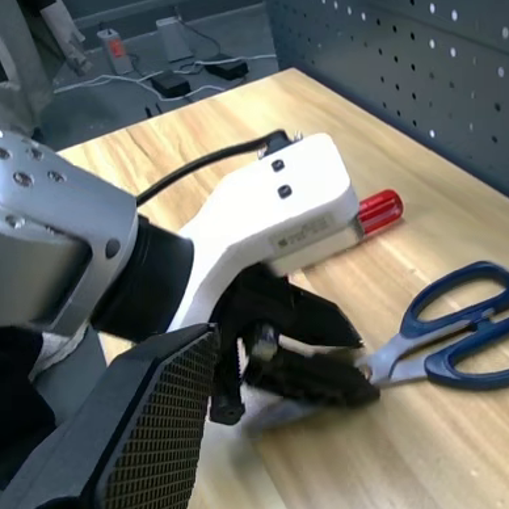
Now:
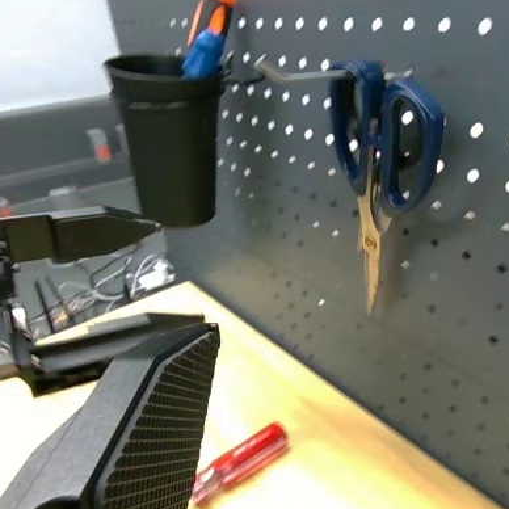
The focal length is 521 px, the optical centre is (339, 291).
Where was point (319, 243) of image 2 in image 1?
out of view
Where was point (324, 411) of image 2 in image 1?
[443, 186]
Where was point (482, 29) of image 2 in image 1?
out of view
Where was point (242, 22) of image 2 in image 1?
out of view
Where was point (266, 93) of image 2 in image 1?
out of view
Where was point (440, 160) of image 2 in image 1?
out of view
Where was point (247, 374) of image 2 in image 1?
[355, 151]
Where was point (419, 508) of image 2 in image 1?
out of view
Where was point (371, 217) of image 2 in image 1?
out of view
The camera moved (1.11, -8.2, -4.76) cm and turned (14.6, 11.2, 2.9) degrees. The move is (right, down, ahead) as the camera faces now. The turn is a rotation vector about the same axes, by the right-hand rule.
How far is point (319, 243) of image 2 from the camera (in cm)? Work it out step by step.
Match in image 1: out of view, so can't triangulate
Depth ≈ 40.7 cm
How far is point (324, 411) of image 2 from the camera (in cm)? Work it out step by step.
Match in image 1: (443, 186)
Lens distortion: small
Without the rotation = (443, 186) rotated by (-14.6, -11.2, -2.9) degrees = (336, 319)
Disparity in y = 319 - 411 = -92 px
Pixels from centre = 319 - 291 = 28 px
Depth = (focal length * move down - pixels from centre * move ahead) / disparity = (521 * (-8.2) - 28 * (-4.76)) / (-92) = (-4272.2 - (-133.28)) / (-92) = -4138.92 / (-92) = 45.0 cm
